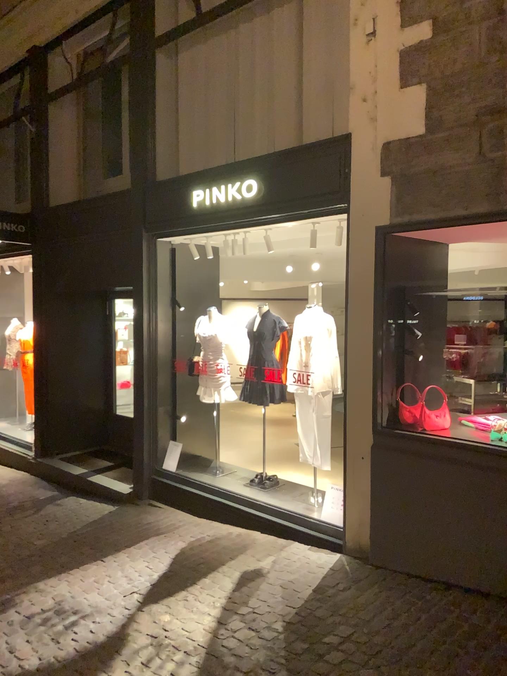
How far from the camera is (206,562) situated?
416cm

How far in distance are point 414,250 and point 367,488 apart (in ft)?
5.97

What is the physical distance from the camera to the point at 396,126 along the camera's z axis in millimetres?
3791

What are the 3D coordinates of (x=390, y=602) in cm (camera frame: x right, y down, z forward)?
(83, 162, 336)

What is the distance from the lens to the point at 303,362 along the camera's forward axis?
15.6 ft

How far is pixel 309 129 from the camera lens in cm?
435

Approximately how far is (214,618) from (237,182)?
11.0ft

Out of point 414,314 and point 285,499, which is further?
point 285,499

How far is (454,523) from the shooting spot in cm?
354

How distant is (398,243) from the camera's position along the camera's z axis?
13.8 ft

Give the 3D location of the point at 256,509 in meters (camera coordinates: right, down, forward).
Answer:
(0.03, 1.57, 4.94)

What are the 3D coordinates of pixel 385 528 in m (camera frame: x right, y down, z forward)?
(0.92, 1.36, 3.89)

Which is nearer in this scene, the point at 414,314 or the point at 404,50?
the point at 404,50

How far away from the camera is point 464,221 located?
3.57m

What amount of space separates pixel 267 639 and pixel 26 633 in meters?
1.44

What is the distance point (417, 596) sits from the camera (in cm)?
340

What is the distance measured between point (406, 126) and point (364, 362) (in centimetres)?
161

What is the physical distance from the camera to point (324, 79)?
4.23 meters

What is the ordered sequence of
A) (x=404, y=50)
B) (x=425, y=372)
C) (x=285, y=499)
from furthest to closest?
(x=285, y=499)
(x=425, y=372)
(x=404, y=50)

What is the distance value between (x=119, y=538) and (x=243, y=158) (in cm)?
341

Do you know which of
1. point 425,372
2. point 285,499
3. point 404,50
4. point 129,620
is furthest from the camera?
point 285,499

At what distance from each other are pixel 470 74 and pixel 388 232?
42.2 inches

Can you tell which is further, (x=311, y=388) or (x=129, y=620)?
(x=311, y=388)
